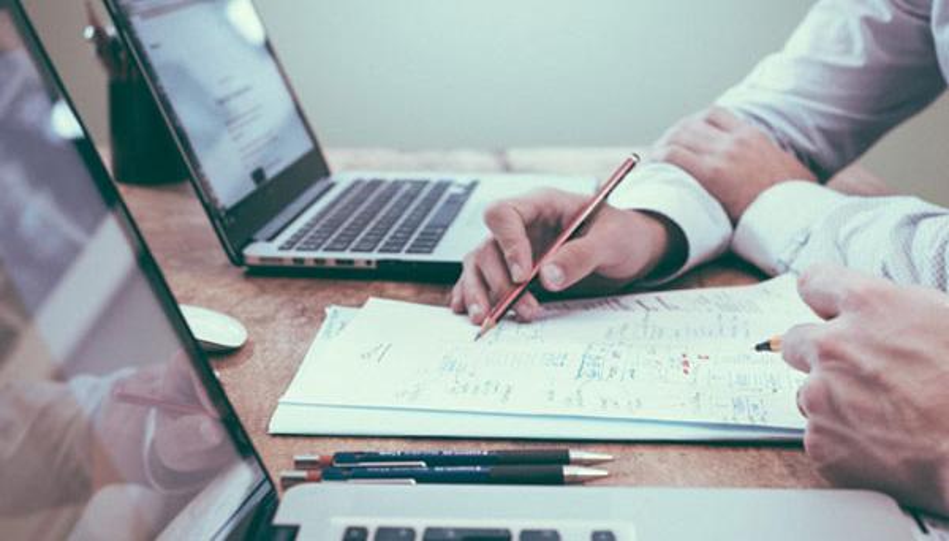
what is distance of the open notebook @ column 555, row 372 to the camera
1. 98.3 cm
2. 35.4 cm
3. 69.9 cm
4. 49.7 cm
3
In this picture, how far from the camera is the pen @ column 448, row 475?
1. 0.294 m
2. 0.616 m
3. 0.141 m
2
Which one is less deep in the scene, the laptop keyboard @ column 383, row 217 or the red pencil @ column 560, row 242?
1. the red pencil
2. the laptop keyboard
1
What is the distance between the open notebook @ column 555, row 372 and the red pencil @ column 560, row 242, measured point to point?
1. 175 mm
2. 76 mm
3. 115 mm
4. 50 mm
3
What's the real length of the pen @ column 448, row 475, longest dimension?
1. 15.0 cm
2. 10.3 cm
1
